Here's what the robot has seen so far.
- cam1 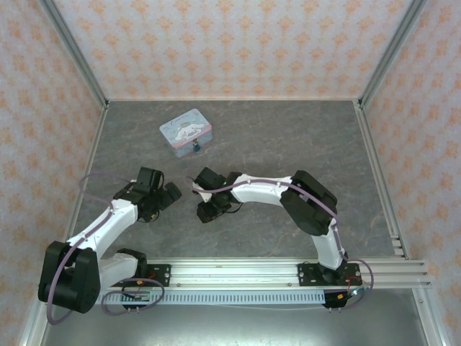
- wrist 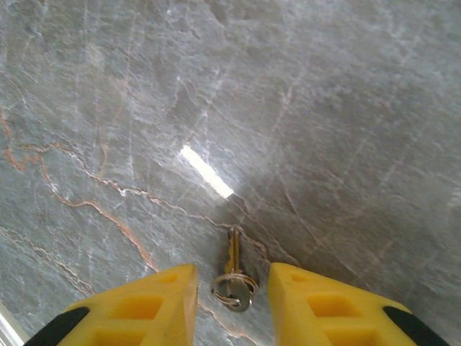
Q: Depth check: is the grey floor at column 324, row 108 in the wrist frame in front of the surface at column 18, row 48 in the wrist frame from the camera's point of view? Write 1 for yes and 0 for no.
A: 1
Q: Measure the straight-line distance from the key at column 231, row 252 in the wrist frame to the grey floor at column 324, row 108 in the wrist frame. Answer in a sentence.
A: The estimated distance from the grey floor at column 324, row 108 in the wrist frame to the key at column 231, row 252 in the wrist frame is 5.5 centimeters.
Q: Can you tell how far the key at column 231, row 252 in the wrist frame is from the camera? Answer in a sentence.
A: The key at column 231, row 252 in the wrist frame lies at roughly 9.5 centimeters from the camera.
